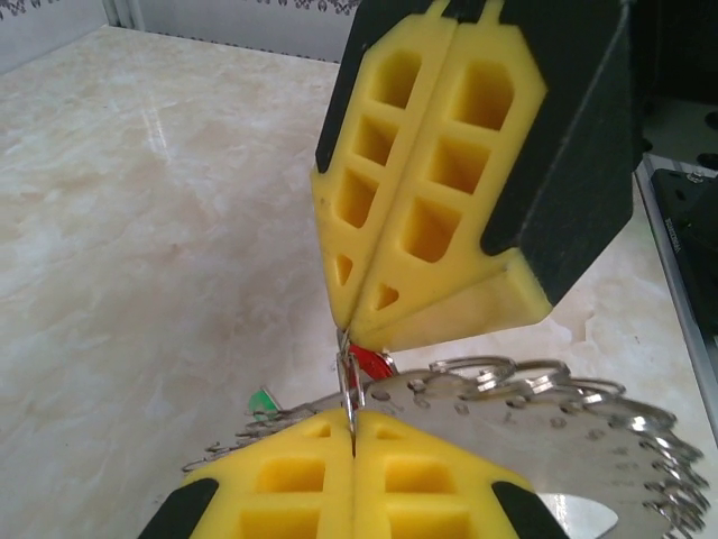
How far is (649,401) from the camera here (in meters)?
0.259

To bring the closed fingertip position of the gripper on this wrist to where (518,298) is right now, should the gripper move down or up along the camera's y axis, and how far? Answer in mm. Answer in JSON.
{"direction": "up", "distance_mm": 30}

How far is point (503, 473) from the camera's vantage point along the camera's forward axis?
67mm

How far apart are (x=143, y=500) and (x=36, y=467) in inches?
2.29

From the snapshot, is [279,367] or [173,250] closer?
[279,367]

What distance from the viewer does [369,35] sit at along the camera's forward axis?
87 millimetres

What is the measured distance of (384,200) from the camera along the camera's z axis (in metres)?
0.083

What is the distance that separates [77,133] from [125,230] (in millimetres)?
171

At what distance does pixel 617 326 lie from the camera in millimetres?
297

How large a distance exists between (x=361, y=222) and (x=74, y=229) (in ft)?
1.056

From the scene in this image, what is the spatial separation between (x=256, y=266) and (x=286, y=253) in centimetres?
2.6

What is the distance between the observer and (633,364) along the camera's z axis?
0.277 metres

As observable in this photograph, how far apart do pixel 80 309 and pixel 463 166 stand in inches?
11.32

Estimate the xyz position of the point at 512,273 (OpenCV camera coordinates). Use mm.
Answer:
(25, 0, 69)

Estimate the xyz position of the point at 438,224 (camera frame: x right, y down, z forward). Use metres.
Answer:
(0.016, -0.009, 0.081)

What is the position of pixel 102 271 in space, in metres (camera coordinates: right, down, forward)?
(-0.175, -0.001, 0.308)

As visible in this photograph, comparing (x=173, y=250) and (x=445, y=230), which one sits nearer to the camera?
(x=445, y=230)

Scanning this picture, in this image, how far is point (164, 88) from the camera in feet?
1.665

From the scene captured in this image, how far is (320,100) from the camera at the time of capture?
50.6 cm

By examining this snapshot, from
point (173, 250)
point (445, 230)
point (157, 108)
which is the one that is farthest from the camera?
point (157, 108)

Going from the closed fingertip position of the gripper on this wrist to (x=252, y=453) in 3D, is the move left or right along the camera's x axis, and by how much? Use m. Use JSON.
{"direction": "left", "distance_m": 0.017}

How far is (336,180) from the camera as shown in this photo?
0.092m

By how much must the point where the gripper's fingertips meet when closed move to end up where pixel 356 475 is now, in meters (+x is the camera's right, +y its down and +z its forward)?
(0.000, -0.004, -0.027)

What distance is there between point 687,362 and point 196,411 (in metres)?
0.303

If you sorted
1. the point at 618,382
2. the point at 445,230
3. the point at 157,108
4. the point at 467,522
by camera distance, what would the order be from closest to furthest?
the point at 467,522
the point at 445,230
the point at 618,382
the point at 157,108

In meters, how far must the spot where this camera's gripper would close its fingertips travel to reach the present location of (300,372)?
0.172
